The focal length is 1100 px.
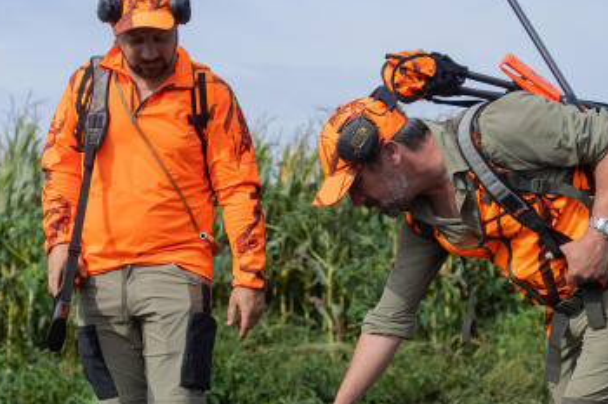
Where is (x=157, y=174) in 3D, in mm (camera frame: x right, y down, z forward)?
(-540, -102, 4031)

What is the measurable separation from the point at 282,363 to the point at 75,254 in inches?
197

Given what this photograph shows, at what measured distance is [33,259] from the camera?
8.80m

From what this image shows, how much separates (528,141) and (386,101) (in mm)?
454

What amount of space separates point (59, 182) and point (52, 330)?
562 mm

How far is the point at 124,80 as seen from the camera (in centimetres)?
413

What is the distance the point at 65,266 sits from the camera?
13.3ft

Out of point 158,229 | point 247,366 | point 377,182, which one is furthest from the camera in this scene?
point 247,366

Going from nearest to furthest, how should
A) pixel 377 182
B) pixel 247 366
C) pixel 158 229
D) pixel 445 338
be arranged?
pixel 377 182, pixel 158 229, pixel 247 366, pixel 445 338

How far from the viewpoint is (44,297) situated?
878cm

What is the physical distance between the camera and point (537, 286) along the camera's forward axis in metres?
3.52

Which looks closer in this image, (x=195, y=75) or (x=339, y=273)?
(x=195, y=75)

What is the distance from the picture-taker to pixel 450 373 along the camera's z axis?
362 inches

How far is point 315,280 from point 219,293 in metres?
0.89

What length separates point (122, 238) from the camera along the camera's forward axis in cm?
400

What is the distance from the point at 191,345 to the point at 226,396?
461cm

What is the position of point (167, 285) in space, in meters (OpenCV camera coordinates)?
(-0.49, 0.30, 3.96)

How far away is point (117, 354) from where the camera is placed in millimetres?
4079

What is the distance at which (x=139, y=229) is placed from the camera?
400cm

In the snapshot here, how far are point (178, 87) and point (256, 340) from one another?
5595 mm

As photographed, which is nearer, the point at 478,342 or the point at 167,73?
the point at 167,73

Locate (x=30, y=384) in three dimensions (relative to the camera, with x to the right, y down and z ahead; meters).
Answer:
(-2.02, 1.35, 8.02)
